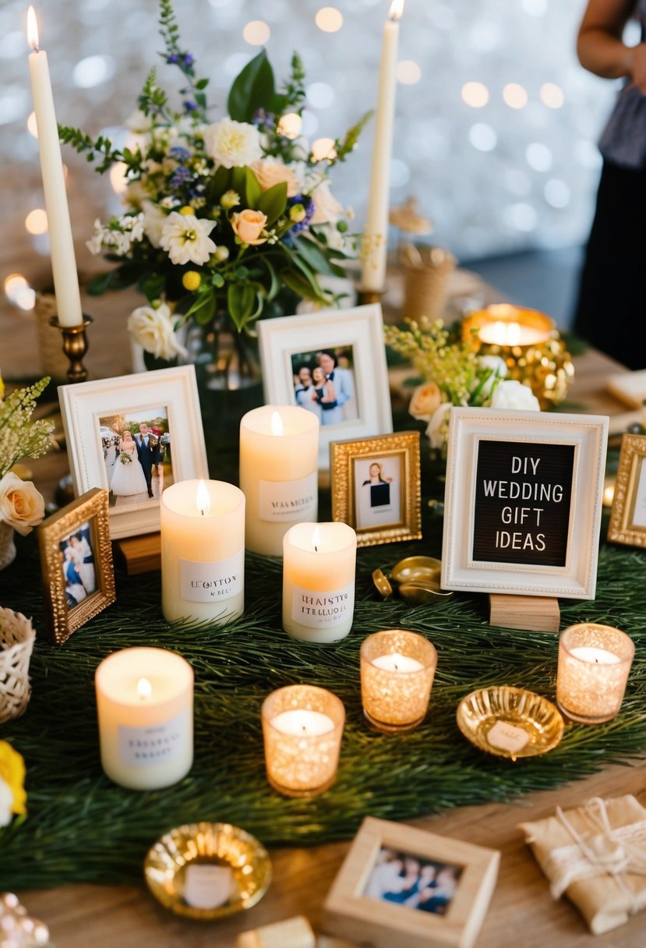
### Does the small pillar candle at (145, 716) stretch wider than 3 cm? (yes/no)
yes

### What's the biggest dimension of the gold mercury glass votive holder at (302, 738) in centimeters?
8.2 cm

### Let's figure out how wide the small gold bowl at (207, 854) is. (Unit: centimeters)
8.9 cm

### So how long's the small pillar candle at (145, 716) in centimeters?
10.2 cm

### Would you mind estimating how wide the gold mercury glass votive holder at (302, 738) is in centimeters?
5.6 cm

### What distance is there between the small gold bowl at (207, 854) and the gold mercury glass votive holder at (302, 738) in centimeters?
10.5 cm

